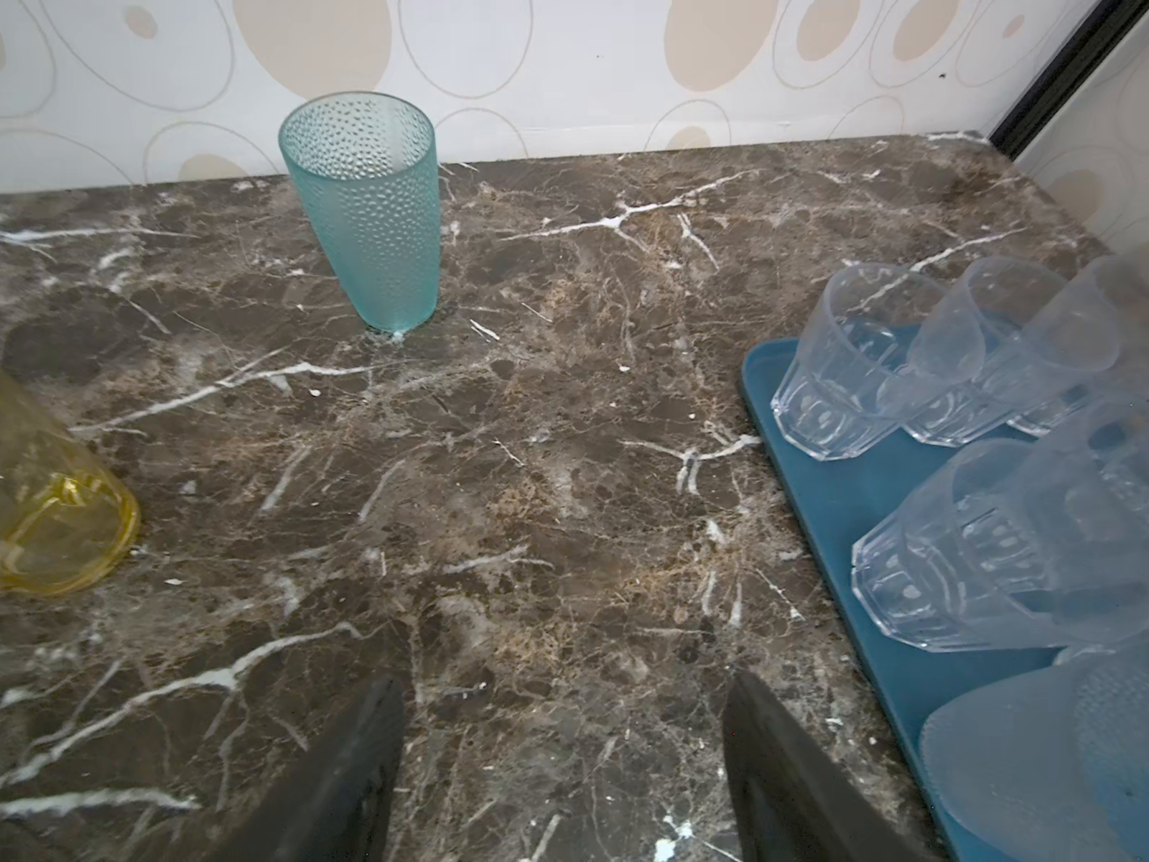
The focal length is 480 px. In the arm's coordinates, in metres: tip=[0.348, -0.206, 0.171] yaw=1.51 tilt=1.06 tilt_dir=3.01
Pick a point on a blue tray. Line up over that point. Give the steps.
Blue tray: at (840, 495)
Going straight down, the gripper lands at: (518, 742)
Offset right in the image ≈ 0.199 m
Offset up in the image ≈ 0.124 m
Image right, in the arm's axes = (cos(yaw), sin(yaw)) = (cos(1.51), sin(1.51)) = (0.061, 0.998)
Image up, in the arm's axes = (-sin(yaw), cos(yaw)) = (-0.998, 0.061)
Move = offset right × image right + offset up × image up = 0.199 × (0.061, 0.998) + 0.124 × (-0.998, 0.061) = (-0.112, 0.206) m
Goal = tip + move = (0.348, -0.206) + (-0.112, 0.206) = (0.236, 0.000) m
Distance to move = √((-0.112)² + 0.206²) = 0.234 m
Lined up already (within 0.02 m)? 0.234 ≥ 0.02, so no
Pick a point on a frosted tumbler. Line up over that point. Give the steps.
Frosted tumbler: at (357, 141)
Going straight down, the gripper lands at: (518, 742)
Offset right in the image ≈ -0.112 m
Offset up in the image ≈ 0.283 m
Image right, in the arm's axes = (cos(yaw), sin(yaw)) = (cos(1.51), sin(1.51)) = (0.061, 0.998)
Image up, in the arm's axes = (-sin(yaw), cos(yaw)) = (-0.998, 0.061)
Move = offset right × image right + offset up × image up = -0.112 × (0.061, 0.998) + 0.283 × (-0.998, 0.061) = (-0.289, -0.095) m
Goal = tip + move = (0.348, -0.206) + (-0.289, -0.095) = (0.059, -0.301) m
Distance to move = √((-0.289)² + (-0.095)²) = 0.304 m
Lined up already (within 0.02 m)? 0.304 ≥ 0.02, so no
